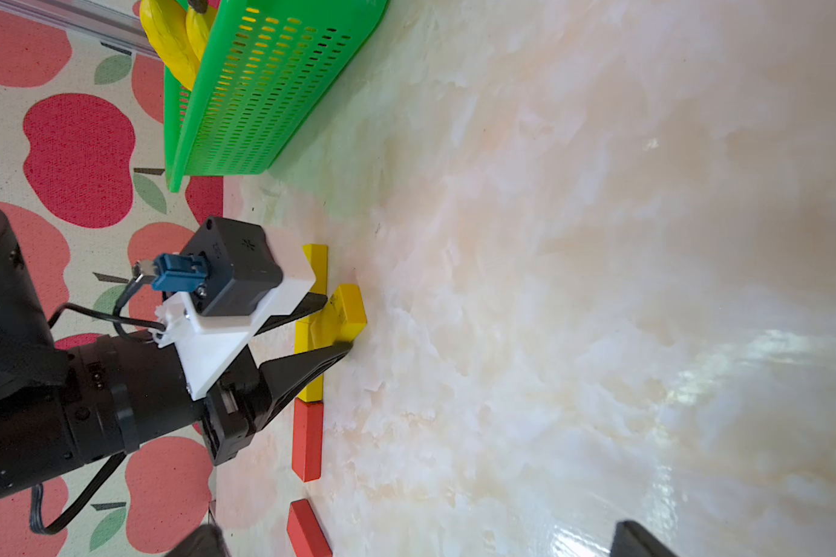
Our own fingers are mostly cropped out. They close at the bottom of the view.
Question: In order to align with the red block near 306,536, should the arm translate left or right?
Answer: Left

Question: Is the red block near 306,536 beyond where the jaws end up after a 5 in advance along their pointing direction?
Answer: Yes

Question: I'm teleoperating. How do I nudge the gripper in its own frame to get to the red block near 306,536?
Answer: Left: 3.3 in, then down: 8.1 in, then forward: 6.2 in

